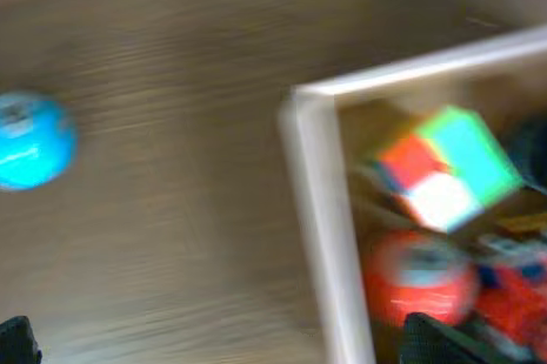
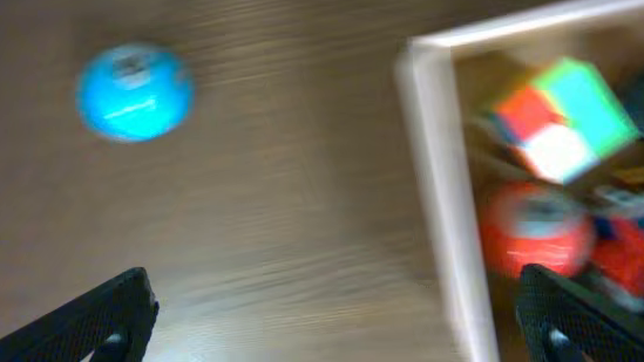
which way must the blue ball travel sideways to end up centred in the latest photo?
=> right
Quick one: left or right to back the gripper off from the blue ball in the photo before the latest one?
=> right
